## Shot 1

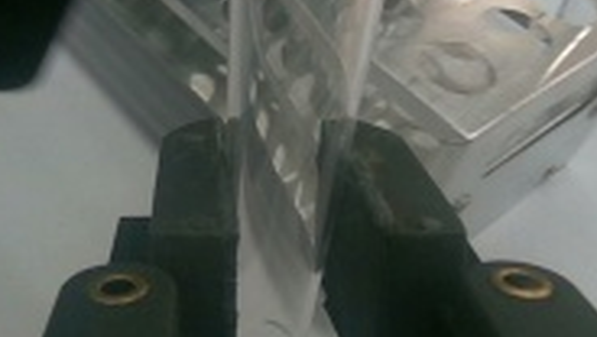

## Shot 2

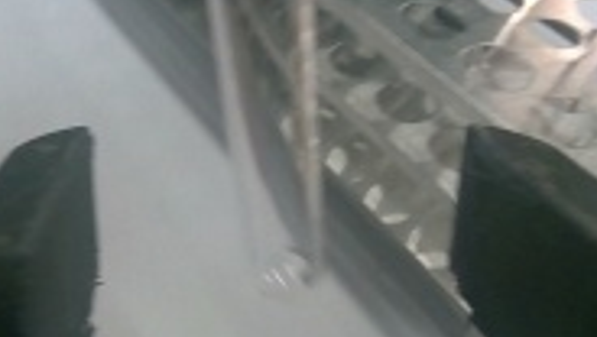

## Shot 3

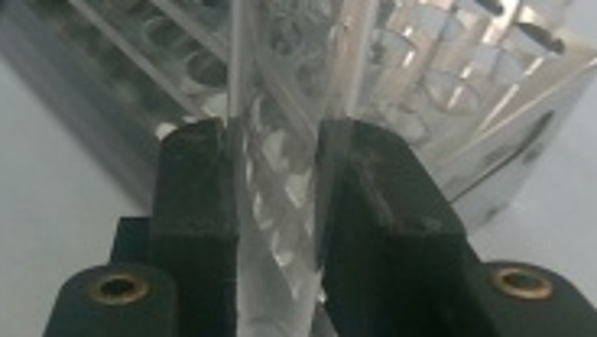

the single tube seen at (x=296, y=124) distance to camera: 80 millimeters.
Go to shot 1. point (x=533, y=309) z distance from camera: 72 millimeters.
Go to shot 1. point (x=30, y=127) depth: 229 millimeters.
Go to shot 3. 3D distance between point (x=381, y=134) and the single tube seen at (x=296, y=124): 21 millimeters.
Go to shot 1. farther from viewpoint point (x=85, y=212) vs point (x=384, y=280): Point (x=85, y=212).
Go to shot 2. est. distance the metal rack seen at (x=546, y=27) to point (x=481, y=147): 119 millimeters.
